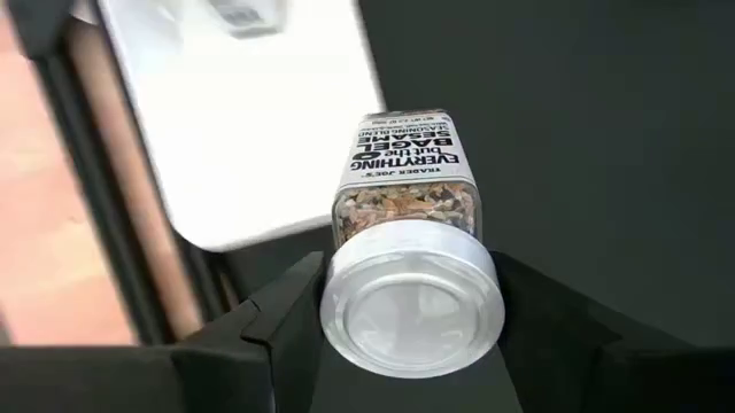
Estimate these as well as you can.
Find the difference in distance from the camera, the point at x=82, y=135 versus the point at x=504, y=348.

18.9 cm.

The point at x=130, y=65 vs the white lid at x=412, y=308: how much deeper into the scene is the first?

11.7 cm.

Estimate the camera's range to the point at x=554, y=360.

7.1 cm.

